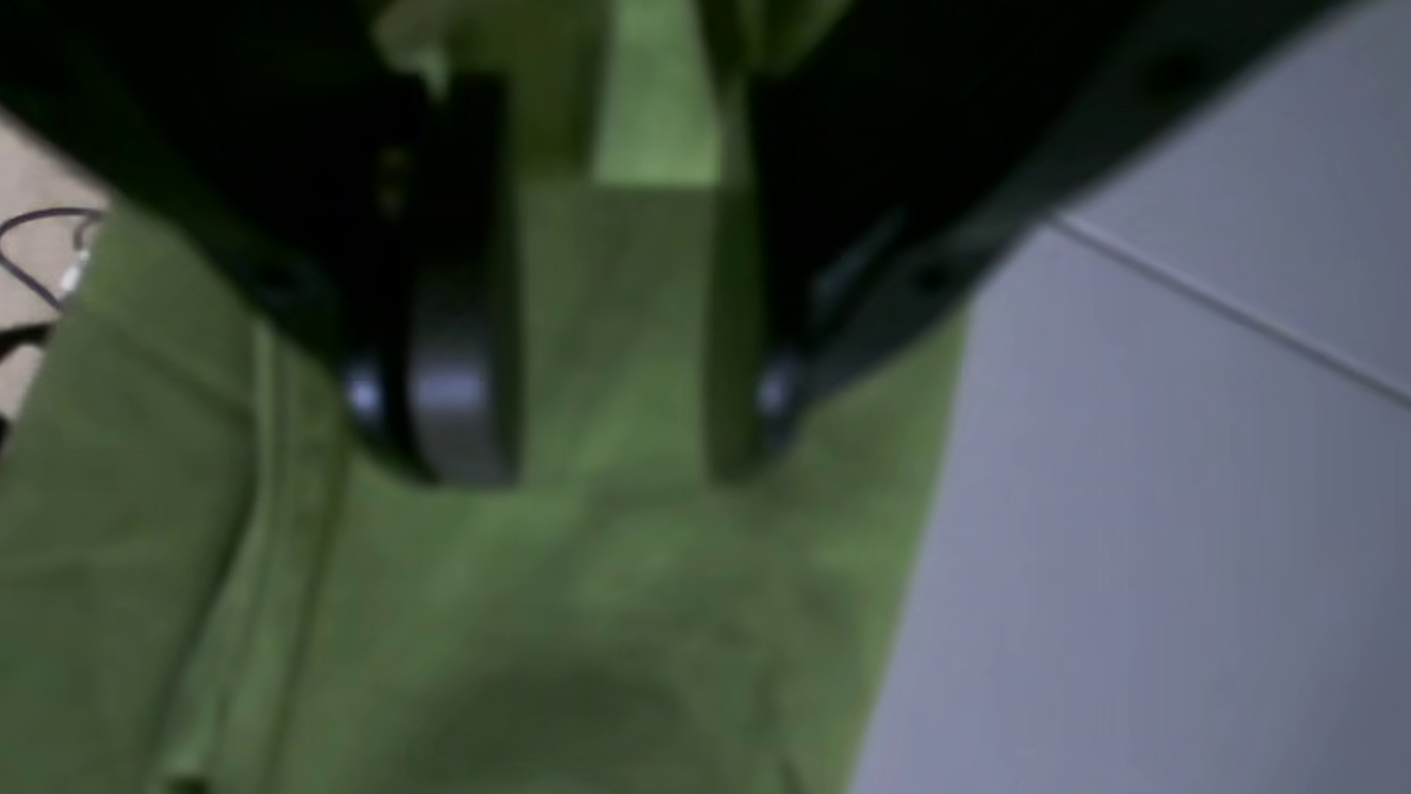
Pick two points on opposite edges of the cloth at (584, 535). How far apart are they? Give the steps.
True size ≈ 14.0 cm
Opposite edges: (57, 333), (884, 650)
Size in pixels = √((884 - 57)² + (650 - 333)²) = 886 px
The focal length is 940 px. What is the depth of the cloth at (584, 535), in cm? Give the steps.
Depth = focal length × true size / size in pixels = 940 × 14.0 / 886 = 14.9 cm
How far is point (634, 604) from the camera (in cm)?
15.3
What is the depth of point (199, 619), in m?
0.157
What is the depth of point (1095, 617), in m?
0.154
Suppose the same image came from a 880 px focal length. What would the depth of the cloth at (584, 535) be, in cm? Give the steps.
Depth = focal length × true size / size in pixels = 880 × 14.0 / 886 = 13.9 cm
